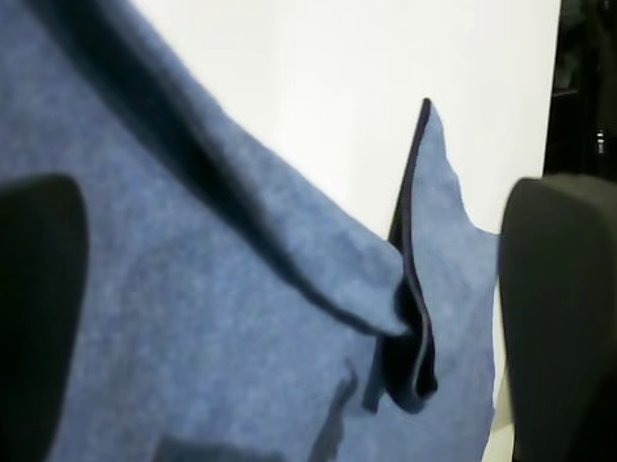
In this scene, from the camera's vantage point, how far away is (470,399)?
0.48 metres

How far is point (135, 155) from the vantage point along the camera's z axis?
170 millimetres

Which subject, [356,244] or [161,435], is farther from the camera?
[356,244]

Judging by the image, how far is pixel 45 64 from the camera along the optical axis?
14.3 centimetres

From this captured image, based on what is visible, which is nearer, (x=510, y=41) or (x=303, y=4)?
(x=303, y=4)

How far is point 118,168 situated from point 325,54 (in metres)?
0.12

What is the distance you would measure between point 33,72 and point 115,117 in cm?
2.5

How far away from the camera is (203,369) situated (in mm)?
201

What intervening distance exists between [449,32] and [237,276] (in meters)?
0.24

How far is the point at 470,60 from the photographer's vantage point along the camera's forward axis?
446mm

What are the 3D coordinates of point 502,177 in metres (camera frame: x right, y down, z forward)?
(0.154, -0.042, 0.566)

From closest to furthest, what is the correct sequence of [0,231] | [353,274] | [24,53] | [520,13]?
[0,231] → [24,53] → [353,274] → [520,13]

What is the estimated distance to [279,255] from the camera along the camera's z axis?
232 millimetres

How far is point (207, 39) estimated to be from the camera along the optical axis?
195 millimetres

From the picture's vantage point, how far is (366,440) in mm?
326

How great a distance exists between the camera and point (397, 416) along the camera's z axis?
36.0cm

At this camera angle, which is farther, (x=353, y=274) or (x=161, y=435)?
(x=353, y=274)

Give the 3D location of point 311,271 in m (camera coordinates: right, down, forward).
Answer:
(0.001, 0.014, 0.246)

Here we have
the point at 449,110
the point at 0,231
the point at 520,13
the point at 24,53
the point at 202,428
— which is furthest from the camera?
the point at 520,13

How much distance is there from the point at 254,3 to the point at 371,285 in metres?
0.13

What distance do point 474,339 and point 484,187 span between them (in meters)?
0.11

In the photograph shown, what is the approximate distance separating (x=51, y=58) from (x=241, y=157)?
5.9 cm

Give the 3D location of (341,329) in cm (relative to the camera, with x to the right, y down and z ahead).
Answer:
(1.3, 4.0, 28.7)
